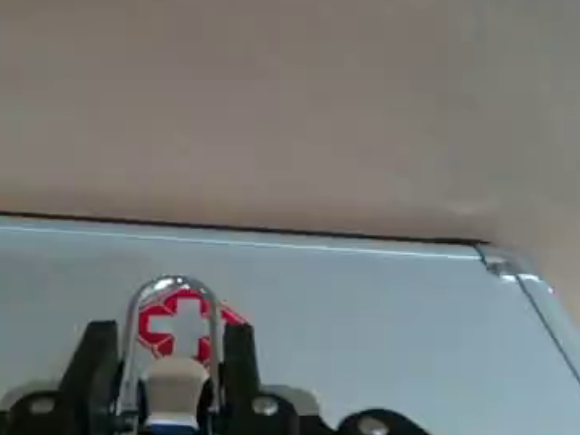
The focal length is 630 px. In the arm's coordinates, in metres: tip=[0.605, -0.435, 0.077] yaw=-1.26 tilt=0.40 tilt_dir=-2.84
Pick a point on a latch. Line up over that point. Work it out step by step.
Latch: pixel (173, 377)
Where the gripper would land: (172, 356)
Offset right in the picture ≈ 0.001 m
Offset up in the picture ≈ -0.001 m
Picture right, in the arm's axes = (cos(yaw), sin(yaw)) = (cos(-1.26), sin(-1.26)) = (0.306, -0.952)
Picture up, in the arm's axes = (-sin(yaw), cos(yaw)) = (0.952, 0.306)
Move = offset right × picture right + offset up × picture up = 0.001 × (0.306, -0.952) + (-0.001) × (0.952, 0.306) = (-0.001, -0.001) m
New position = tip + move = (0.605, -0.435) + (-0.001, -0.001) = (0.604, -0.436) m
Distance to move = √((-0.001)² + (-0.001)²) = 0.001 m
Already lined up (within 0.02 m)? 0.001 < 0.02, so yes
